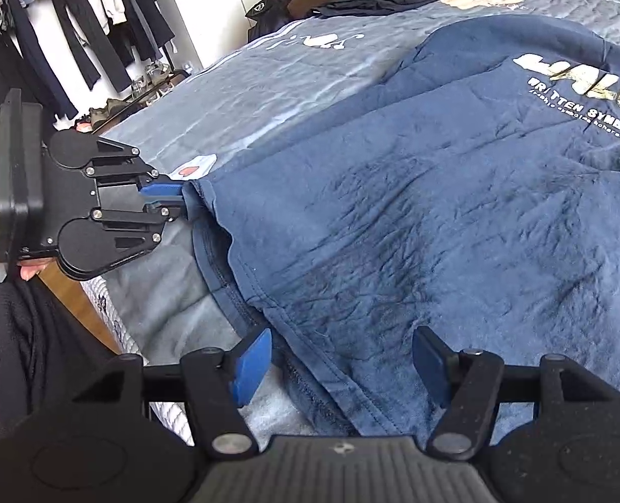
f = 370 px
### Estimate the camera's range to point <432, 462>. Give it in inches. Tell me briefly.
The z-distance from the camera to point <432, 462> is 2.0 in.

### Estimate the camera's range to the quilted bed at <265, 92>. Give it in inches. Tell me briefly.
The z-distance from the camera to the quilted bed at <265, 92> is 20.1 in.

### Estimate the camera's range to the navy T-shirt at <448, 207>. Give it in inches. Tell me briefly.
The z-distance from the camera to the navy T-shirt at <448, 207> is 10.3 in.

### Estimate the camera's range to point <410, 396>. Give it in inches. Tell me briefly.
The z-distance from the camera to point <410, 396> is 6.9 in.

